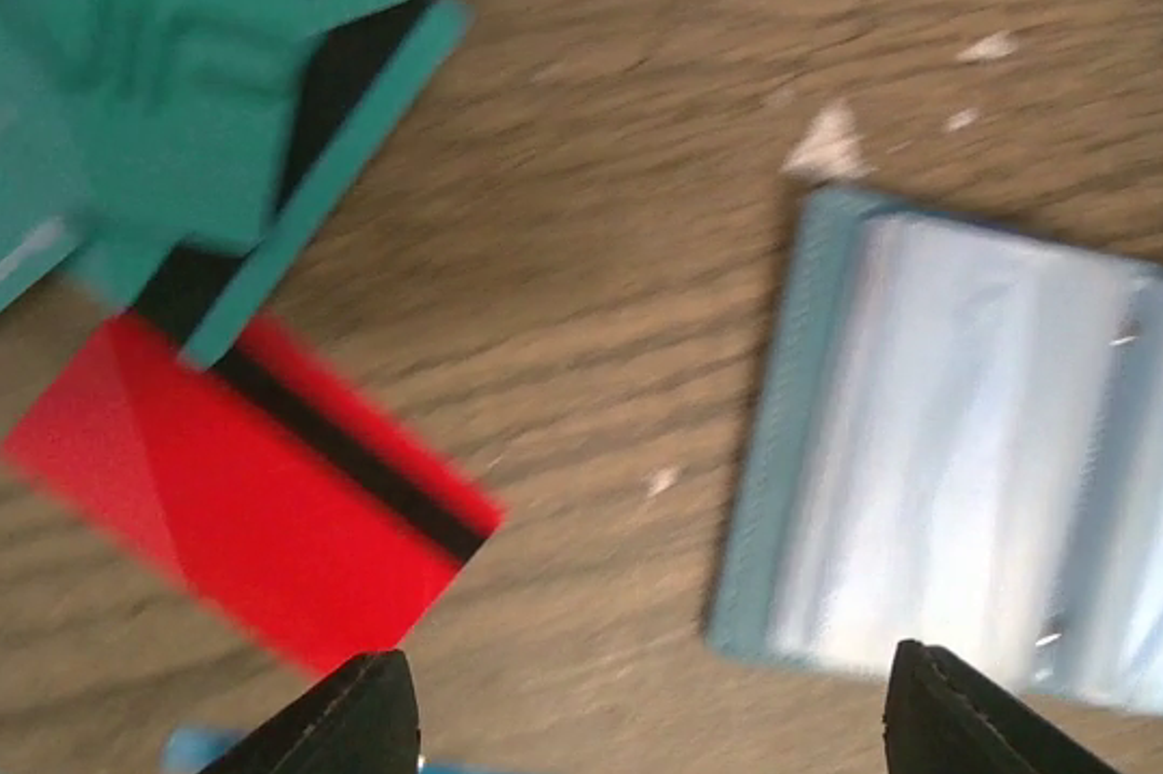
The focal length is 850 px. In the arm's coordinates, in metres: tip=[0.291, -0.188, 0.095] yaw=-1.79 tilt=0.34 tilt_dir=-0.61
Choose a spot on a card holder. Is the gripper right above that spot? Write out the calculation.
Card holder: at (1038, 458)
Where the gripper would land: (596, 505)
Offset right in the image ≈ 0.095 m
Offset up in the image ≈ 0.010 m
Image right, in the arm's axes = (cos(yaw), sin(yaw)) = (cos(-1.79), sin(-1.79)) = (-0.217, -0.976)
Image up, in the arm's axes = (-sin(yaw), cos(yaw)) = (0.976, -0.217)
Move = offset right * image right + offset up * image up = 0.095 * (-0.217, -0.976) + 0.010 * (0.976, -0.217) = (-0.011, -0.095) m
Goal = tip + move = (0.291, -0.188) + (-0.011, -0.095) = (0.280, -0.283) m
Distance to move = sqrt((-0.011)^2 + (-0.095)^2) = 0.096 m
Lined up (within 0.02 m)? 0.096 >= 0.02, so no
